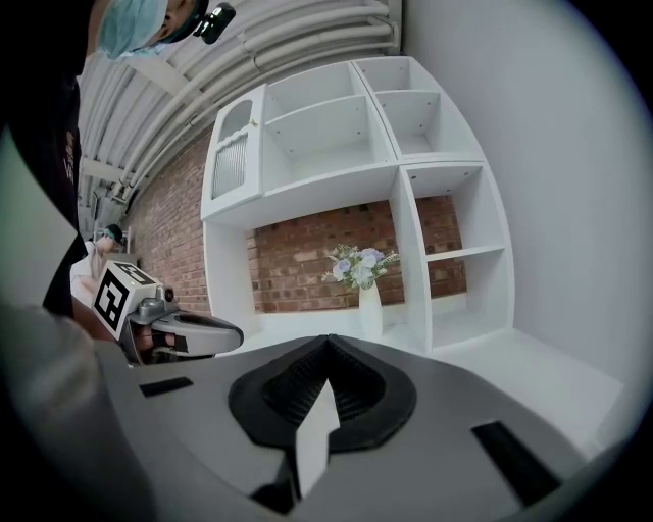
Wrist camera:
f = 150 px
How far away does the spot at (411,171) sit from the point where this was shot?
I'd say 361 millimeters.

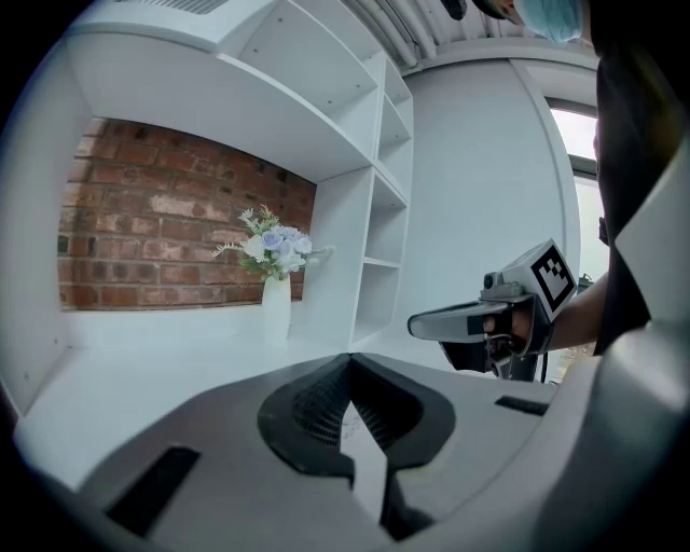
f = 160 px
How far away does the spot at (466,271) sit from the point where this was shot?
I'd say 533 millimeters.

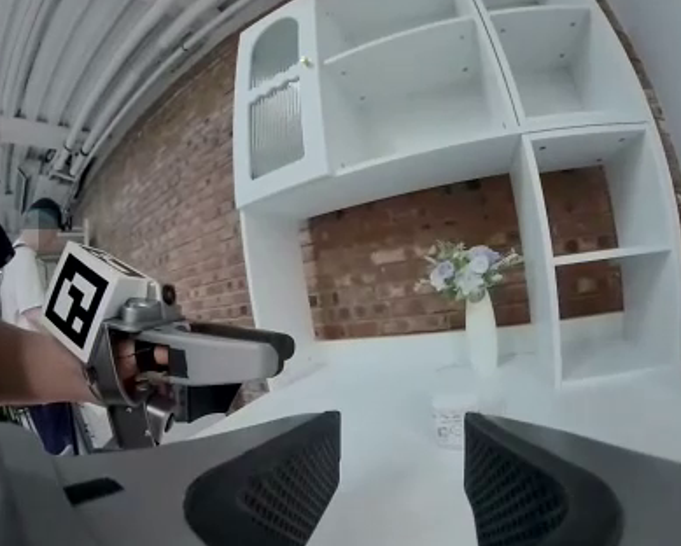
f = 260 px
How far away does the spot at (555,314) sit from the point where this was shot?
I'd say 383 millimeters.

